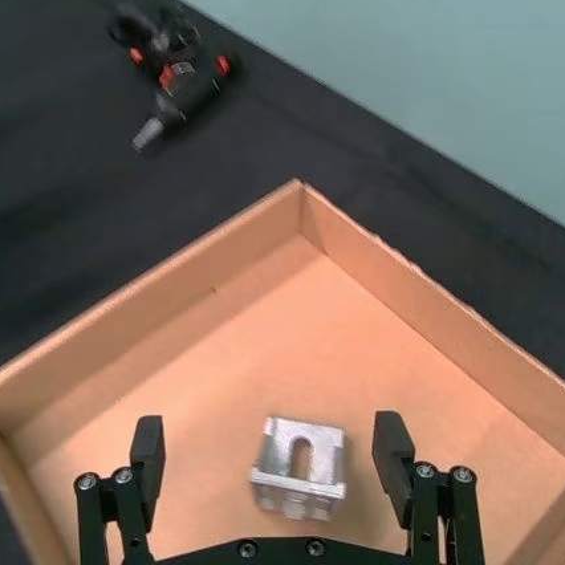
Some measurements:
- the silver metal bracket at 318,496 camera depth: 8 inches
